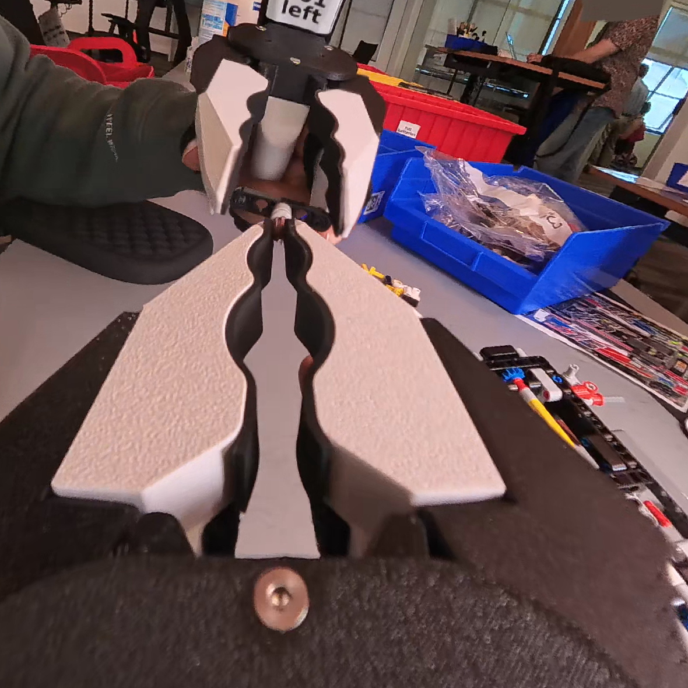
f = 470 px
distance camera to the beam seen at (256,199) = 0.17 metres.
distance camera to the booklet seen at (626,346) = 0.54 metres.
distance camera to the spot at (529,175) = 0.73 metres.
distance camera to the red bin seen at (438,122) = 0.85 metres.
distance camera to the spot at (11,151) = 0.33 metres.
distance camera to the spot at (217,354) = 0.08 metres.
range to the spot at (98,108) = 0.32 metres.
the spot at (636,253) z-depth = 0.63 metres.
